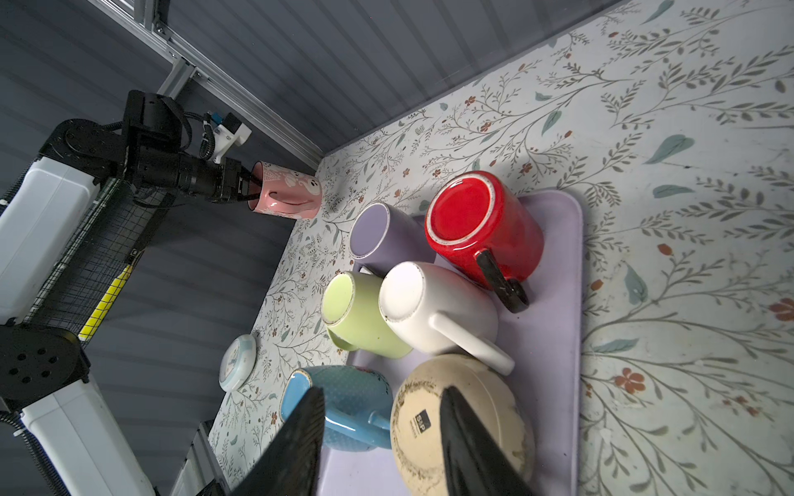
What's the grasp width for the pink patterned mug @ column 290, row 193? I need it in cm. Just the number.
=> 8.3
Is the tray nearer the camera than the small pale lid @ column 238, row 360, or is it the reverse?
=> tray
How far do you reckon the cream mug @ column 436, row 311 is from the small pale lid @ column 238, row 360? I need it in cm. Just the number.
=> 53.0
